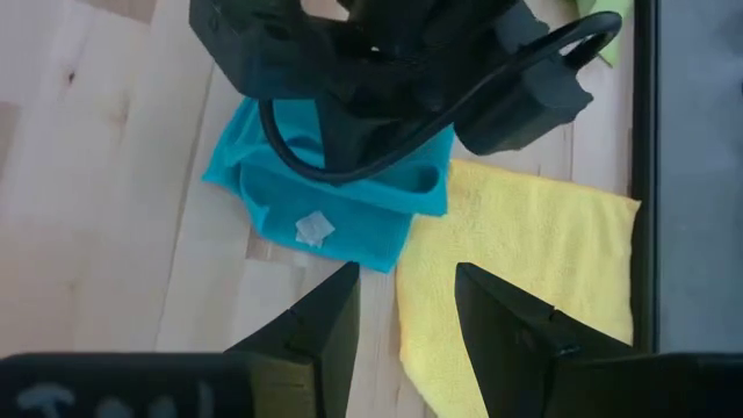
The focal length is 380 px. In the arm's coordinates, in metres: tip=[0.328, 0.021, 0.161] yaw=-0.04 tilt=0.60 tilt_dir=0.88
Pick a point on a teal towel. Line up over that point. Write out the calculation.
Teal towel: at (356, 216)
Going straight down, the gripper lands at: (293, 261)
Gap right in the image ≈ 0.045 m
Gap up in the image ≈ 0.034 m
Image right, in the arm's axes = (cos(yaw), sin(yaw)) = (cos(-0.04), sin(-0.04)) = (0.999, -0.040)
Image up, in the arm's axes = (-sin(yaw), cos(yaw)) = (0.040, 0.999)
Move = gap right × image right + gap up × image up = 0.045 × (0.999, -0.040) + 0.034 × (0.040, 0.999) = (0.046, 0.032) m
New position = tip + move = (0.328, 0.021) + (0.046, 0.032) = (0.374, 0.053) m
Length of the move = √(0.046² + 0.032²) = 0.056 m
Already lined up (within 0.02 m)? 0.056 ≥ 0.02, so no
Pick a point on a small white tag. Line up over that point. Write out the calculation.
Small white tag: at (316, 226)
Going straight down, the gripper lands at: (293, 261)
Gap right in the image ≈ 0.014 m
Gap up in the image ≈ 0.026 m
Image right, in the arm's axes = (cos(yaw), sin(yaw)) = (cos(-0.04), sin(-0.04)) = (0.999, -0.040)
Image up, in the arm's axes = (-sin(yaw), cos(yaw)) = (0.040, 0.999)
Move = gap right × image right + gap up × image up = 0.014 × (0.999, -0.040) + 0.026 × (0.040, 0.999) = (0.015, 0.025) m
New position = tip + move = (0.328, 0.021) + (0.015, 0.025) = (0.343, 0.046) m
Length of the move = √(0.015² + 0.025²) = 0.029 m
Already lined up (within 0.02 m)? 0.029 ≥ 0.02, so no
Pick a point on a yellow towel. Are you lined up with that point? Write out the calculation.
Yellow towel: at (538, 228)
Going straight down, the gripper lands at: (293, 261)
Gap right in the image ≈ 0.236 m
Gap up in the image ≈ 0.031 m
Image right, in the arm's axes = (cos(yaw), sin(yaw)) = (cos(-0.04), sin(-0.04)) = (0.999, -0.040)
Image up, in the arm's axes = (-sin(yaw), cos(yaw)) = (0.040, 0.999)
Move = gap right × image right + gap up × image up = 0.236 × (0.999, -0.040) + 0.031 × (0.040, 0.999) = (0.237, 0.022) m
New position = tip + move = (0.328, 0.021) + (0.237, 0.022) = (0.565, 0.043) m
Length of the move = √(0.237² + 0.022²) = 0.238 m
Lined up (within 0.02 m)? 0.238 ≥ 0.02, so no
